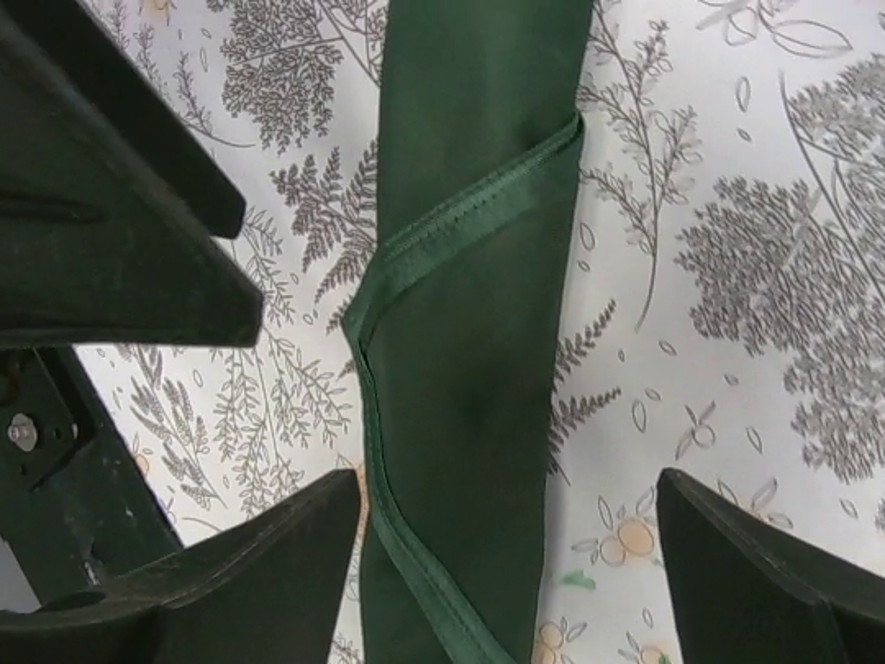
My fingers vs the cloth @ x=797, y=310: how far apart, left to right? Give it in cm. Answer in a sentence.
The left-right offset of the cloth @ x=797, y=310 with respect to the end effector is 8.3 centimeters right.
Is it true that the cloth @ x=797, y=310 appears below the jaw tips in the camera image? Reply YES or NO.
NO.
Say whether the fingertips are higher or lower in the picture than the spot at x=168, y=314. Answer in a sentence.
In the picture, the fingertips appear lower than the spot at x=168, y=314.
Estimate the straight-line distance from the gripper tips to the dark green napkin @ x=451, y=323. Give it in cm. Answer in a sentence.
The dark green napkin lies roughly 6.0 centimeters from the fingertips.
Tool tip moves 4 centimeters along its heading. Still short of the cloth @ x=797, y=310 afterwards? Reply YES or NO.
YES
